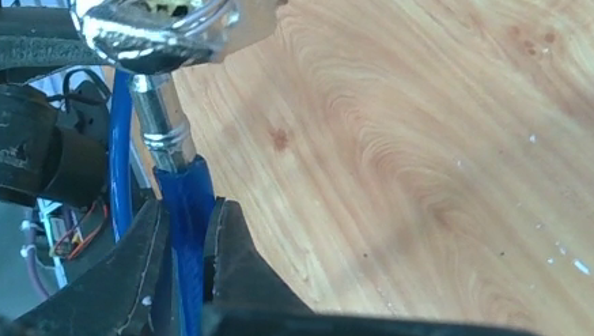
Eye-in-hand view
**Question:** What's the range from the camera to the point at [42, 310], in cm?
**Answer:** I'd estimate 7.5 centimetres.

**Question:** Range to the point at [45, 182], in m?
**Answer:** 0.424 metres from the camera.

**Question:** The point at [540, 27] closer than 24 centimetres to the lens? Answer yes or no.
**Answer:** No.

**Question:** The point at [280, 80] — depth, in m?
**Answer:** 0.433 metres from the camera.

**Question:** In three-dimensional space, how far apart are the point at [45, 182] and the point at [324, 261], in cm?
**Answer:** Around 21.8 centimetres.

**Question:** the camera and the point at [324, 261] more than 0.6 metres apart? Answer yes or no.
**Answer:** No.

